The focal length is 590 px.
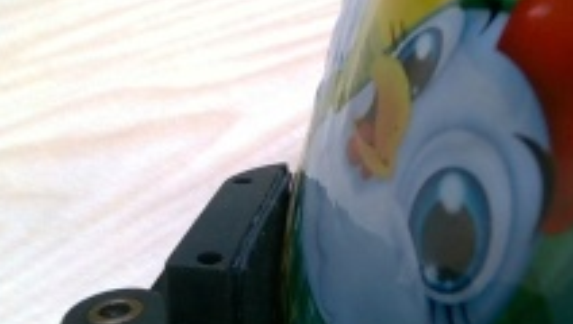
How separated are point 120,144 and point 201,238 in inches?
4.06

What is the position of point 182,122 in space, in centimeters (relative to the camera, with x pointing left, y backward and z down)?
(3.1, -19.4, -1.2)

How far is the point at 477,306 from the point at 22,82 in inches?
6.97

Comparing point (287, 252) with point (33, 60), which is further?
point (33, 60)

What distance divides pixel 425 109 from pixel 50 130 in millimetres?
148

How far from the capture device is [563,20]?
0.169ft

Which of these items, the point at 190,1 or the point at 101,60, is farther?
the point at 190,1

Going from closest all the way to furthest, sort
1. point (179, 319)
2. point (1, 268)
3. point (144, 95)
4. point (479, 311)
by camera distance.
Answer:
1. point (479, 311)
2. point (179, 319)
3. point (1, 268)
4. point (144, 95)

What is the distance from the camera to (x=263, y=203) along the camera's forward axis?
0.101 metres

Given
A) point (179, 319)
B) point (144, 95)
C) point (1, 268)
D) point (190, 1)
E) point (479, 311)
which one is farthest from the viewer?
point (190, 1)

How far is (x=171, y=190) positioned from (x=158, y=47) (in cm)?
6.4

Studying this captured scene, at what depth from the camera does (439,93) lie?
0.063 m

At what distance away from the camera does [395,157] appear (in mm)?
69

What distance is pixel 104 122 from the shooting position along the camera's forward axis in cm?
19.1

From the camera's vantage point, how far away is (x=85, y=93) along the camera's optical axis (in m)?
0.198

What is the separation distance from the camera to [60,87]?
0.199 meters

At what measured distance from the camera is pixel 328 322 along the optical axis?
0.257 ft

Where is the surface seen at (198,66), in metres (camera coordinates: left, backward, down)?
(0.029, -0.212, -0.032)

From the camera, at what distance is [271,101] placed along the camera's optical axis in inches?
8.05

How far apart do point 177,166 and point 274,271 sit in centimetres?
9.1

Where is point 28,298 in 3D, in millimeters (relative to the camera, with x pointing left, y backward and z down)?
(61, -151, 33)

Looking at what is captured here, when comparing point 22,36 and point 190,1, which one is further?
point 190,1
